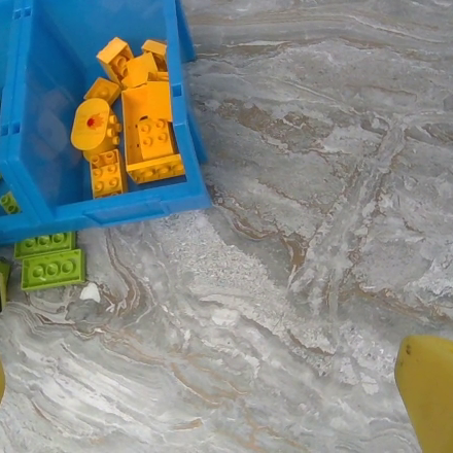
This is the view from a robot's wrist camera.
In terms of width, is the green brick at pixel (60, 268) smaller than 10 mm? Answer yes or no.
no

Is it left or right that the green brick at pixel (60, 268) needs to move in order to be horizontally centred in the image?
right

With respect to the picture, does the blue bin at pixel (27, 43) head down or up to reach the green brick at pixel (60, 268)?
down

